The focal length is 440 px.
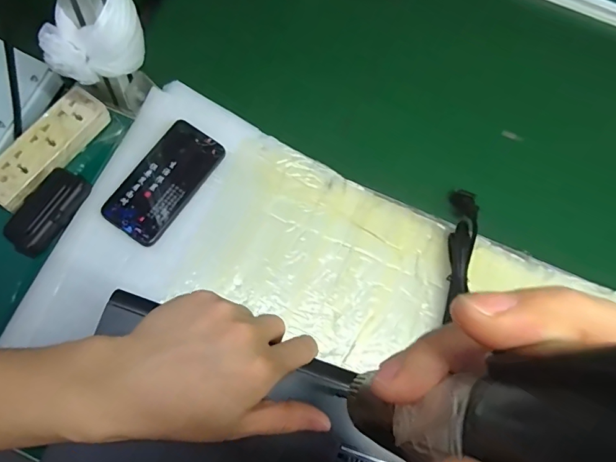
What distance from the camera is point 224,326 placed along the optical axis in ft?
0.83

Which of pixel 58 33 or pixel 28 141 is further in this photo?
pixel 28 141

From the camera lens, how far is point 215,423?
239mm

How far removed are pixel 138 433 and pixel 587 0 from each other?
91.4cm

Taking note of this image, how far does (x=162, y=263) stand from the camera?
0.49 meters

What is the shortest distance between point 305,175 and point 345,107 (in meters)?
0.27

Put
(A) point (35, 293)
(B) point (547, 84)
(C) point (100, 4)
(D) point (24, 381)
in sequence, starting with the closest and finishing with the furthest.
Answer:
(D) point (24, 381) → (C) point (100, 4) → (A) point (35, 293) → (B) point (547, 84)

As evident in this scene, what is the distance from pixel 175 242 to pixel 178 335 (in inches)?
10.67

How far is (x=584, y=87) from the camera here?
2.598 feet

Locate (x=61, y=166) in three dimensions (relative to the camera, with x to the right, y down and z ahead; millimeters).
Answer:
(-303, -79, 501)

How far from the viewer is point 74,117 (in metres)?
0.50

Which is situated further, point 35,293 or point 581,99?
point 581,99

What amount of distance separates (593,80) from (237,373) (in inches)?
31.46

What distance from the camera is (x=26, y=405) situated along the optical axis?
0.708 feet

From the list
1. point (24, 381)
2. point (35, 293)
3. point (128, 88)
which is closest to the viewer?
point (24, 381)

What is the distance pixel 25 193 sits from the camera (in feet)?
1.54

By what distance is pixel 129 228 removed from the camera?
483mm

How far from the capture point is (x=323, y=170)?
561 mm

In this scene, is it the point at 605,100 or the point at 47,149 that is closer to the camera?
the point at 47,149

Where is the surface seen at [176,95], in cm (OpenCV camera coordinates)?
(-17.0, -17.1, 54.4)

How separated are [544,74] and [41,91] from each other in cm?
76.4

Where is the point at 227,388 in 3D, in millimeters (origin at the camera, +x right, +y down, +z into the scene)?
(-47, 89, 239)

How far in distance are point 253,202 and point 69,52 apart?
24.8 cm
